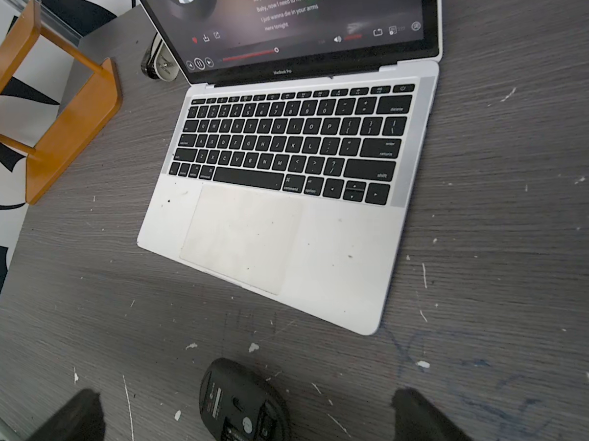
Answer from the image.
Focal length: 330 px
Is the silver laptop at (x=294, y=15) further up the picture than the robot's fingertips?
yes
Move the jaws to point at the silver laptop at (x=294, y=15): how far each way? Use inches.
right by 1.3 in / up by 4.2 in
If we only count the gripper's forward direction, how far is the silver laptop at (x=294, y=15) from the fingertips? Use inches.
10.9 in
